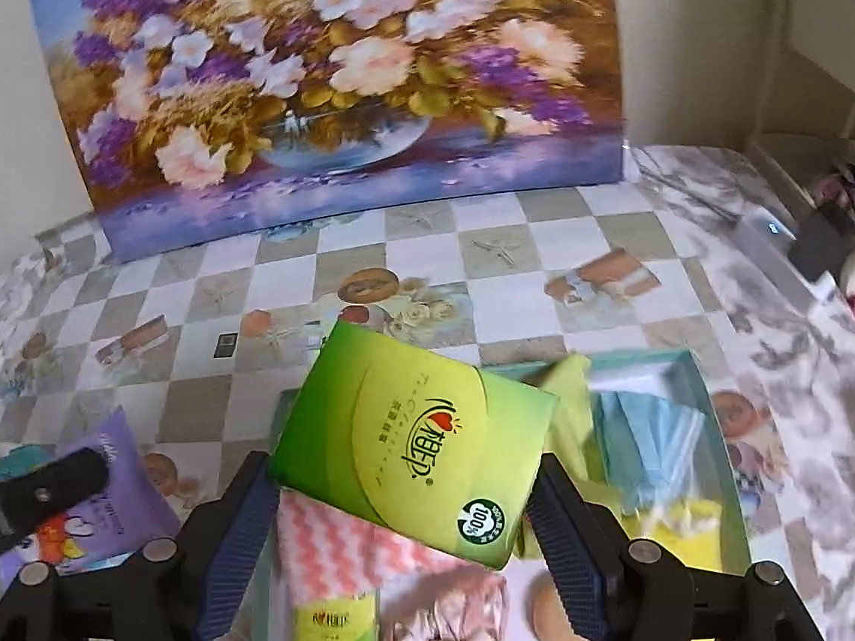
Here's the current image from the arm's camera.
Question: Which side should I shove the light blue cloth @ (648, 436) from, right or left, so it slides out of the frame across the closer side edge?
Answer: Left

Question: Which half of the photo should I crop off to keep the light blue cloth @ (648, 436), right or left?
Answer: Left

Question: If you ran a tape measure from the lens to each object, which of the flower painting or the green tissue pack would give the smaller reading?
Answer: The green tissue pack

